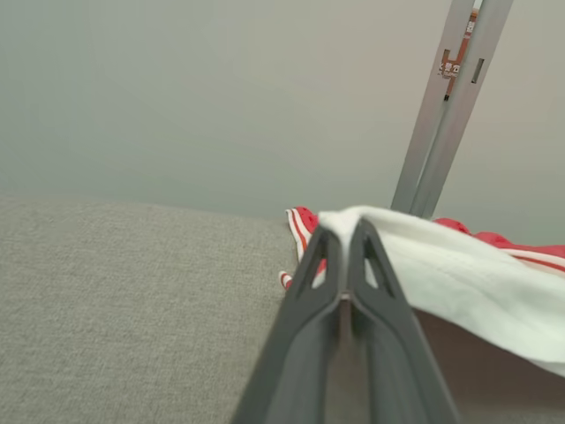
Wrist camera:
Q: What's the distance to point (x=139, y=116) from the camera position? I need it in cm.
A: 62.5
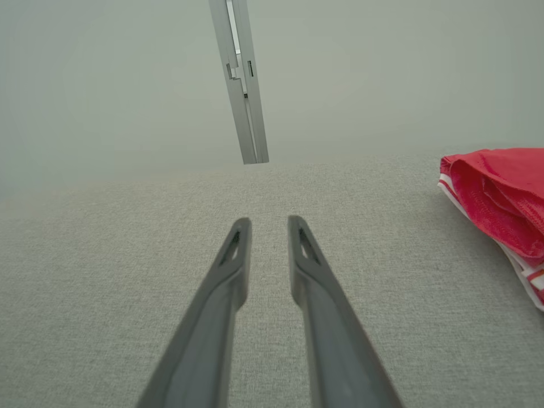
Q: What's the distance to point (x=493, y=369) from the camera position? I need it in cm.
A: 17.1
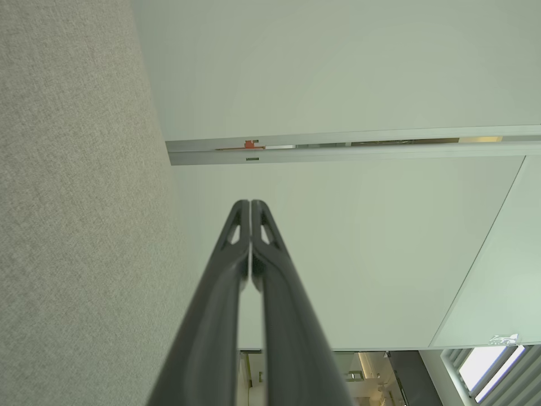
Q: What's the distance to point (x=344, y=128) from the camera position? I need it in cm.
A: 70.5
